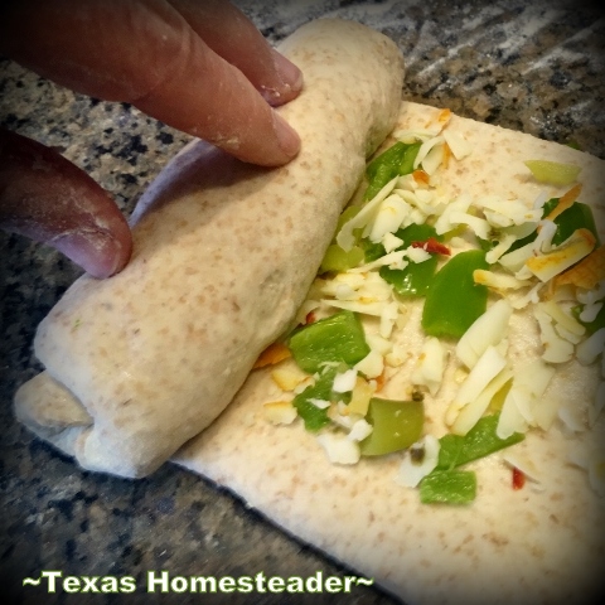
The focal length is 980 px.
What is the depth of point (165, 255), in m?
0.271
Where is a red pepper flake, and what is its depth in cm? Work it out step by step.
Location: (432, 246)
Opposite edges: (412, 242), (450, 252)
Span in pixels = sqrt((450 - 412)^2 + (252 - 242)^2) = 39 px
Actual span ≈ 1.2 cm
Distance = focal length * actual span / span in pixels = 980 * 1.2 / 39 = 30.2 cm
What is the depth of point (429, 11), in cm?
38.0
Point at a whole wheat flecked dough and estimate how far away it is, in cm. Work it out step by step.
Location: (212, 269)
Opposite edges: (68, 450), (390, 42)
Span in pixels = sqrt((390 - 68)^2 + (450 - 42)^2) = 520 px
Actual span ≈ 14.4 cm
Distance = focal length * actual span / span in pixels = 980 * 14.4 / 520 = 27.1 cm
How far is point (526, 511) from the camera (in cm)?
25.9
